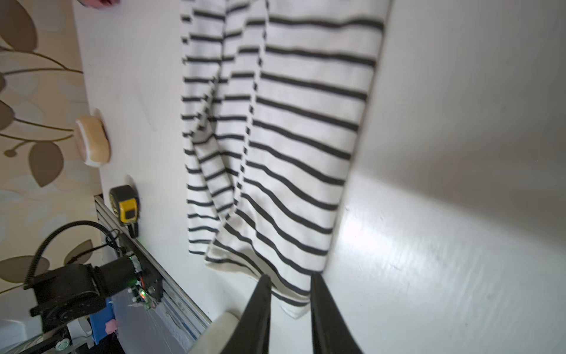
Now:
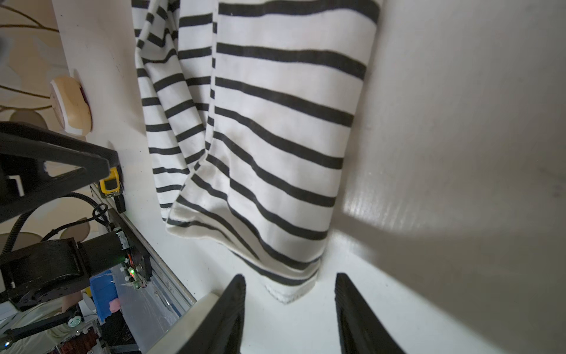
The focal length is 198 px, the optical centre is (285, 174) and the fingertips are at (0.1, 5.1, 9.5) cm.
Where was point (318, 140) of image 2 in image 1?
[318, 218]
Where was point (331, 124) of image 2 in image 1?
[325, 211]
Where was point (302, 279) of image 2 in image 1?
[306, 302]
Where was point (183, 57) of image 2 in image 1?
[220, 138]
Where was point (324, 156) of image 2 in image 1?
[321, 228]
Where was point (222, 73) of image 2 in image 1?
[251, 158]
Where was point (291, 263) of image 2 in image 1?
[299, 292]
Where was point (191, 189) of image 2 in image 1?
[224, 235]
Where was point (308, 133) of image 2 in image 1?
[311, 214]
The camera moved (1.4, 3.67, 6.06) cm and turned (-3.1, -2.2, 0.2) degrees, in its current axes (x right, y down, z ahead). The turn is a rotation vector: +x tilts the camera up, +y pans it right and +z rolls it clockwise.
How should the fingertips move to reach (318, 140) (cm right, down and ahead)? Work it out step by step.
Match in image 1: (318, 218)
Lens distortion: small, but non-square pixels can throw off triangulation
Depth ≈ 8.9 cm
Right of the camera = (x − centre x) × depth ÷ focal length = (318 − 285) × 8.9 ÷ 198 = 1.5 cm
Down from the camera = (y − centre y) × depth ÷ focal length = (140 − 174) × 8.9 ÷ 198 = -1.5 cm
Offset = (right, down, depth) − fingertips = (1.5, -1.5, 8.9) − (0.1, 5.1, 9.5) = (1.4, -6.6, -0.6) cm
Is that point where the fingertips would close? no
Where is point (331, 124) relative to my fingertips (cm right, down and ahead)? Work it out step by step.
Match in image 1: (325, 211)
Lens distortion: small, but non-square pixels can throw off triangulation
Depth ≈ 8.6 cm
Right of the camera ≈ 2.0 cm
Down from the camera ≈ -2.0 cm
Offset = (right, down, depth) − fingertips = (2.0, -2.0, 8.6) − (0.1, 5.1, 9.5) = (1.9, -7.1, -0.9) cm
Is that point where the fingertips would close? no
